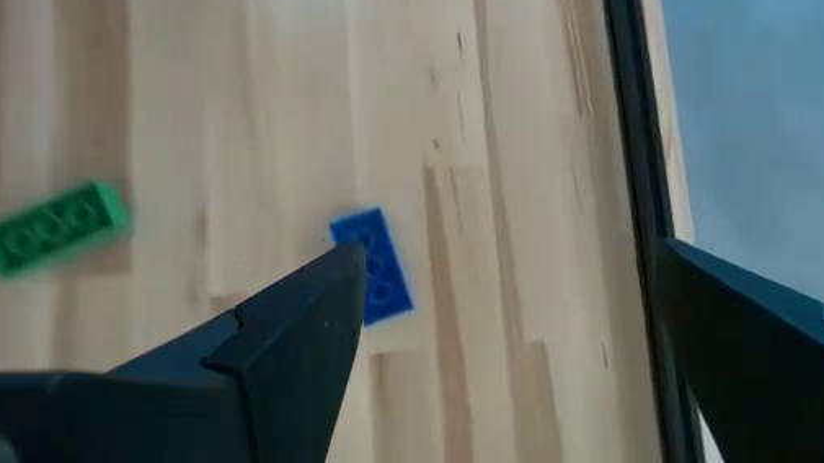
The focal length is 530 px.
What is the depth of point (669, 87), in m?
0.38
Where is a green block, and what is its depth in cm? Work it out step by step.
Position in the image: (75, 220)
Endpoints: (44, 203), (67, 257)
Span in pixels = √((67 − 44)² + (257 − 203)²) = 59 px
True span ≈ 3.4 cm
Depth = focal length × true span ÷ span in pixels = 530 × 3.4 ÷ 59 = 30.5 cm
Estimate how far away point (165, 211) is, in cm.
31.9
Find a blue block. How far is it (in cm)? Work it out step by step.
Position in the image: (359, 227)
Endpoints: (354, 216), (389, 314)
Span in pixels = √((389 − 354)² + (314 − 216)²) = 104 px
True span ≈ 6.2 cm
Depth = focal length × true span ÷ span in pixels = 530 × 6.2 ÷ 104 = 31.6 cm
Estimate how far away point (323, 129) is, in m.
0.34
